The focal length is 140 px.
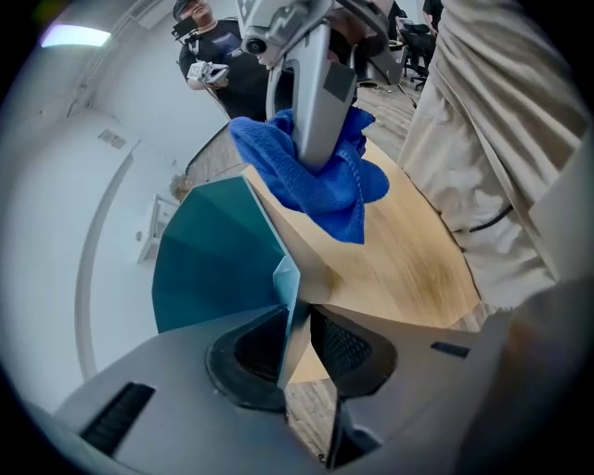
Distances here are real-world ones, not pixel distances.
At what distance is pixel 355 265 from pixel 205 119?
4.168m

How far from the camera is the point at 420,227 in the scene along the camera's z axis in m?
0.294

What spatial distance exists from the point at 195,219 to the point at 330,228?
0.540 ft

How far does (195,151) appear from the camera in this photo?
2.819m

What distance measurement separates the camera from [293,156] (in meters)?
0.085

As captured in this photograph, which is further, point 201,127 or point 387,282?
point 201,127

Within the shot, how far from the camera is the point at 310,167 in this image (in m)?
0.093

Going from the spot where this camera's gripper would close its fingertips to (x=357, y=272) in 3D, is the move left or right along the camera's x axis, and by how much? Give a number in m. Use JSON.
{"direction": "right", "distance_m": 0.141}

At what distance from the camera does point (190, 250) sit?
0.557 ft

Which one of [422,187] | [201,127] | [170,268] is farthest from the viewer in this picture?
[201,127]

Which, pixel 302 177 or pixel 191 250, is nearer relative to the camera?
pixel 302 177

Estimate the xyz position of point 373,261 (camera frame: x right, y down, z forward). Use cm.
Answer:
(18.7, 5.8, 32.2)

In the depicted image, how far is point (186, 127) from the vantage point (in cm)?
223.3

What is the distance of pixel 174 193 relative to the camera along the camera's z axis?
2320mm

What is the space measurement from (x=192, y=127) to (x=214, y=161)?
4.286 feet

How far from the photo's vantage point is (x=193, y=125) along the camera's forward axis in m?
2.300

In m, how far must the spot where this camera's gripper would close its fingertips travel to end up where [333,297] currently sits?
0.257

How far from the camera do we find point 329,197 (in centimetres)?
9.7

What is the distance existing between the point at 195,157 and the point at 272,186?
4.426 meters

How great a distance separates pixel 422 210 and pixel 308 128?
39.8 centimetres

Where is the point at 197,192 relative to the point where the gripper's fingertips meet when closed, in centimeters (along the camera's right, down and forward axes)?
(-13.0, -10.8, 3.5)

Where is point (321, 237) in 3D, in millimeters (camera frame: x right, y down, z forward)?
(66, 1, 391)

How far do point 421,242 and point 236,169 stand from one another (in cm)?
241.5

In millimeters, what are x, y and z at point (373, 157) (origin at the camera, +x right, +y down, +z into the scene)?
(246, -263, 390)

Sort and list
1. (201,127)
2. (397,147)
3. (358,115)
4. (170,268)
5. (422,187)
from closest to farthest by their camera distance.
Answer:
1. (358,115)
2. (170,268)
3. (422,187)
4. (397,147)
5. (201,127)

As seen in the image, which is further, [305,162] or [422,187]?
[422,187]

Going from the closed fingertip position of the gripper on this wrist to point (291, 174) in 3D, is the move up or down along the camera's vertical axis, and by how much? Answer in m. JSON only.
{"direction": "up", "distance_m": 0.094}
